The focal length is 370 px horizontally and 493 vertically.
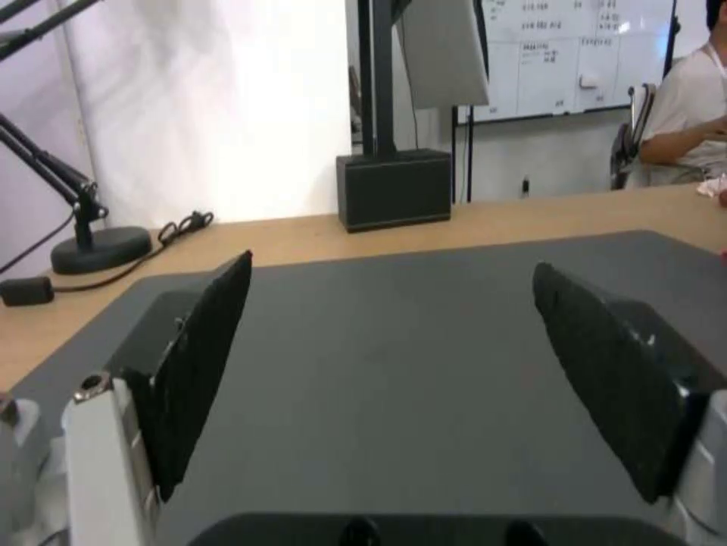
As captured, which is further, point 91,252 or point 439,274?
point 91,252

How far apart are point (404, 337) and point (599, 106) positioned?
336.0cm

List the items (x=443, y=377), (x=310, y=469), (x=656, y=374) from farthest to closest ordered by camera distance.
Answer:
(x=443, y=377) → (x=310, y=469) → (x=656, y=374)

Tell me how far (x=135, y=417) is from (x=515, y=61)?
10.699 ft

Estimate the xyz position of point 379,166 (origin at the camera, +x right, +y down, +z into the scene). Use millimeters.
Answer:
(28, -138, 651)

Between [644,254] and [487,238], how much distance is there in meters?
0.21

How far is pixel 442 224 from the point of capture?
680 millimetres

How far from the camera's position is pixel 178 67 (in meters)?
0.73

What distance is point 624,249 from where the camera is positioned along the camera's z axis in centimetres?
51.6

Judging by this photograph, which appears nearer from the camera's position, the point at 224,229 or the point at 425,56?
the point at 224,229

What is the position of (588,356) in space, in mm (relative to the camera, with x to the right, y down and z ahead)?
(62, 18, 102)

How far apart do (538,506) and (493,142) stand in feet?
10.55

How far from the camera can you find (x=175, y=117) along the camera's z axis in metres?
0.75

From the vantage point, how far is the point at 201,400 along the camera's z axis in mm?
99

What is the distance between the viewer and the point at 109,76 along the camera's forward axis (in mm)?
727

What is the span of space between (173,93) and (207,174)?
133 millimetres

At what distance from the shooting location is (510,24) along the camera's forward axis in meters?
2.78

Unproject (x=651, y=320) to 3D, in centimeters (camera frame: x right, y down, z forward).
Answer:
(7.0, 0.9, 9.0)

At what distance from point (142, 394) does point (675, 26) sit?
13.099 ft

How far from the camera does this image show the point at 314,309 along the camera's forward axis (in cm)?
42.2

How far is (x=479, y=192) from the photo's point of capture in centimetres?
319.2

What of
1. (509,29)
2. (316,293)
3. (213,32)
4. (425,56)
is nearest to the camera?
(316,293)

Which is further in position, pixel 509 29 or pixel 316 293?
pixel 509 29
